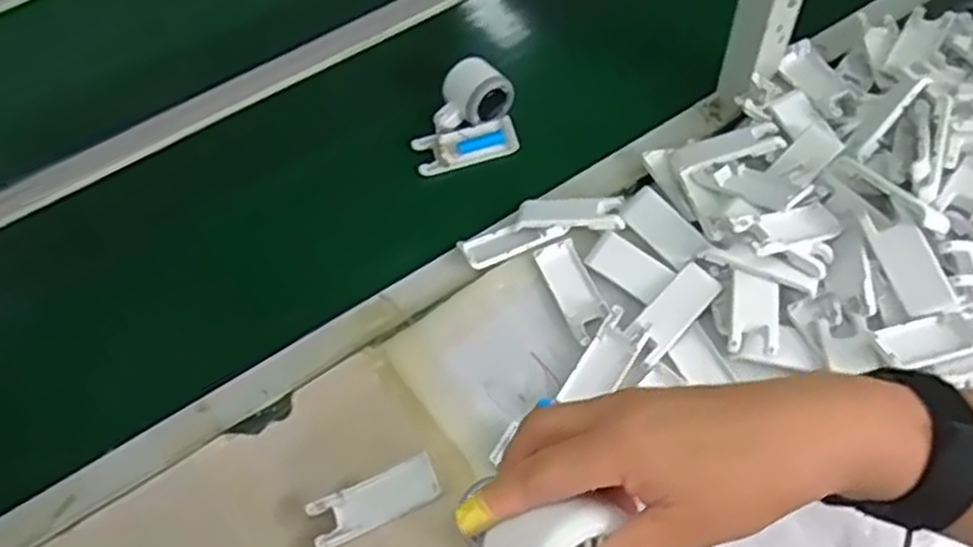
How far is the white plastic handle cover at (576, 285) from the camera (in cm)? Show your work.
Edge pixels: (535, 250), (587, 344)
Physical span ≈ 10.0 cm
Apparent span = √((587 - 535)² + (344 - 250)²) = 107 px
Focal length ≈ 780 px
Depth = focal length · physical span / apparent span = 780 · 10.0 / 107 = 72.9 cm
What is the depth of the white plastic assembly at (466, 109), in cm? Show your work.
Edge pixels: (465, 58), (465, 167)
Physical span ≈ 11.5 cm
Apparent span = 167 - 58 = 109 px
Depth = focal length · physical span / apparent span = 780 · 11.5 / 109 = 82.3 cm
